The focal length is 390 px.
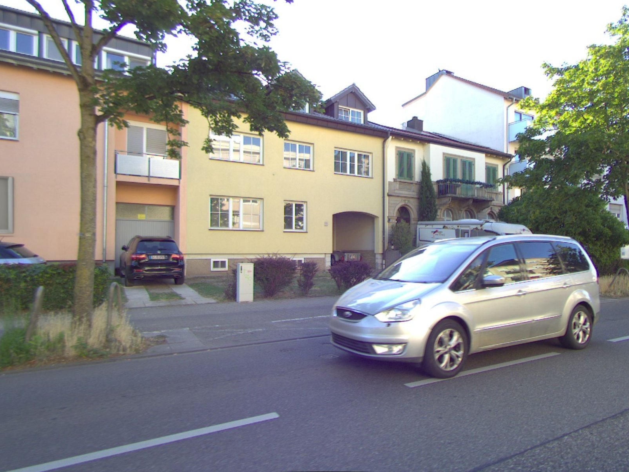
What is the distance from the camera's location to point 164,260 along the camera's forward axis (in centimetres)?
1315

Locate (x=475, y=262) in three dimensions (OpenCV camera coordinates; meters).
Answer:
(2.17, 0.34, 5.13)

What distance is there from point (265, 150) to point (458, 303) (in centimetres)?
1576

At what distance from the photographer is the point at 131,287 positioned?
1223 centimetres

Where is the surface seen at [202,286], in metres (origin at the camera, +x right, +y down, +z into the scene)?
(-3.53, 1.54, 12.40)

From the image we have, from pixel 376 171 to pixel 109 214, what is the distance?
1375 cm

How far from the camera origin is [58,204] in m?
15.1

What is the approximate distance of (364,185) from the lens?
21.8m

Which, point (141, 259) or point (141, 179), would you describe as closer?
point (141, 259)

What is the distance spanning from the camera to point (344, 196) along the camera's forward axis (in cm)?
2119

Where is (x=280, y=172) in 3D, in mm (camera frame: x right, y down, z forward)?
(-1707, -3074, 19439)

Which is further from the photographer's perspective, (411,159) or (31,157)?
(411,159)

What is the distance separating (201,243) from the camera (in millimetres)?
17527

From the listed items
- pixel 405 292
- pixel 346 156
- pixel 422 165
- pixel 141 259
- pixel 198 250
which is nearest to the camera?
pixel 405 292

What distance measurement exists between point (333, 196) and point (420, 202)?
228 inches

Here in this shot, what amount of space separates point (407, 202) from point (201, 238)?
12489mm

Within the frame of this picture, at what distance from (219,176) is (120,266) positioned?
5581 millimetres

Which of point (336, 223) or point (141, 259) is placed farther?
point (336, 223)

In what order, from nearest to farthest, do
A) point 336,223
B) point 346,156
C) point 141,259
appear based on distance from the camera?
point 141,259
point 346,156
point 336,223

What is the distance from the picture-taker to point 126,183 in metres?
17.2

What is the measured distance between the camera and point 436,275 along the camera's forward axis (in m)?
5.36

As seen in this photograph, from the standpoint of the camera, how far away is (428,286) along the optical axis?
4.94 m

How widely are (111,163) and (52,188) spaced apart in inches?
87.3
